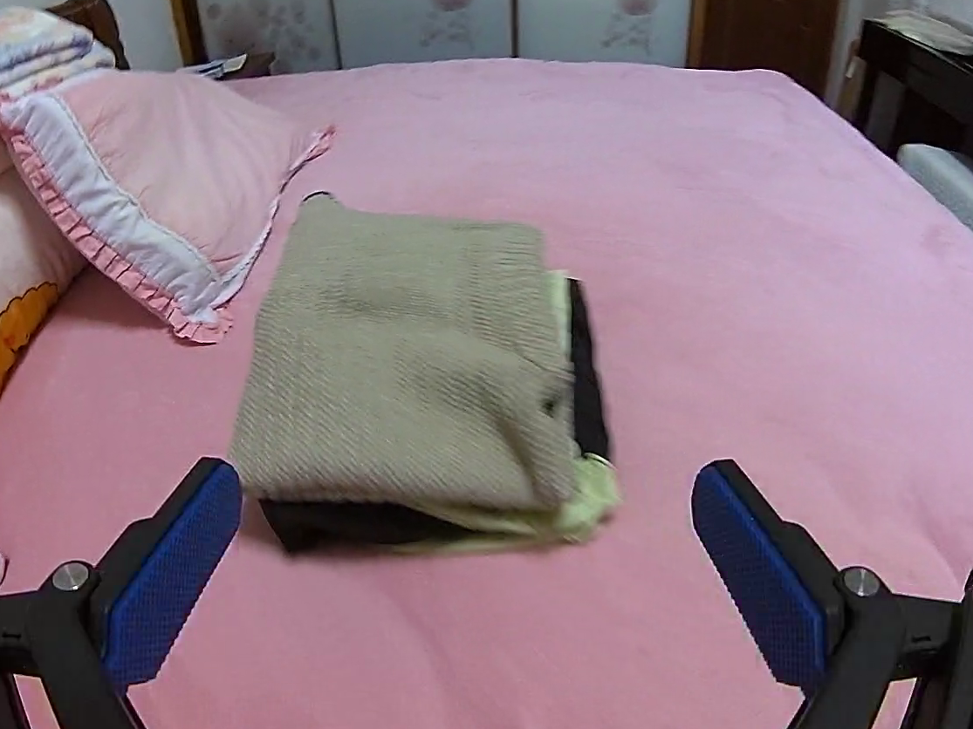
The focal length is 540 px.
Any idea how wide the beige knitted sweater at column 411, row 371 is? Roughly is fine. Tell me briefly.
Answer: About 22cm.
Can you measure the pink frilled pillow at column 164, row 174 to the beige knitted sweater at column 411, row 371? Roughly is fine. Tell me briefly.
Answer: approx 49cm
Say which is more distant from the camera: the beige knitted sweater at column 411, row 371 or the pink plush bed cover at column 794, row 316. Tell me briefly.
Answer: The pink plush bed cover, by depth.
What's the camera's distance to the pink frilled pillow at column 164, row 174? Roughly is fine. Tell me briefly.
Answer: Maybe 62cm.
